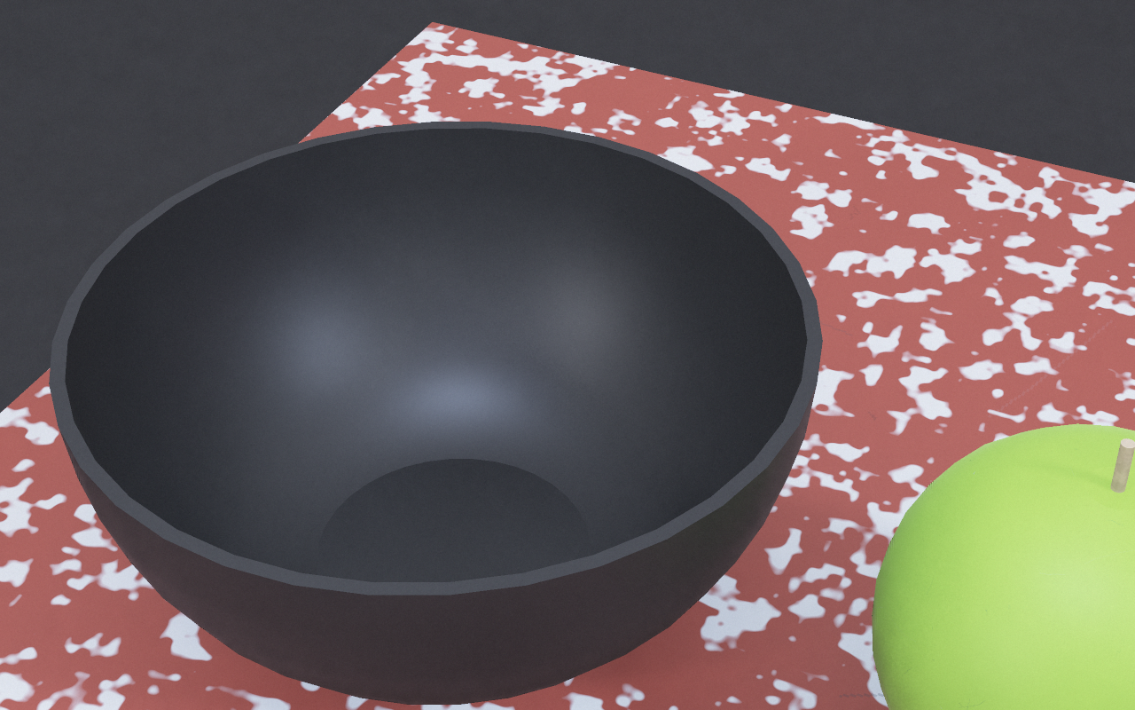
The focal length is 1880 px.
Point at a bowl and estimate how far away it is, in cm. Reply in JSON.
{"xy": [438, 402], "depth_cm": 44.2}
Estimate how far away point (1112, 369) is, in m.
0.464
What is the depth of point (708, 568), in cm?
34.1
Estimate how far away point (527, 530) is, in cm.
41.6
